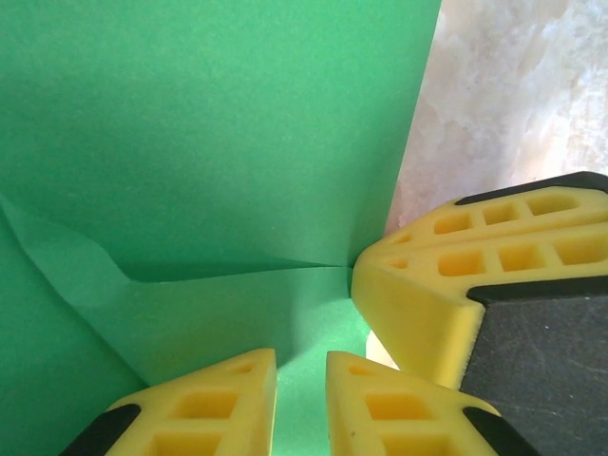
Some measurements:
How far the fingers are from the green paper at pixel (x=201, y=151)? -> 5.8 cm
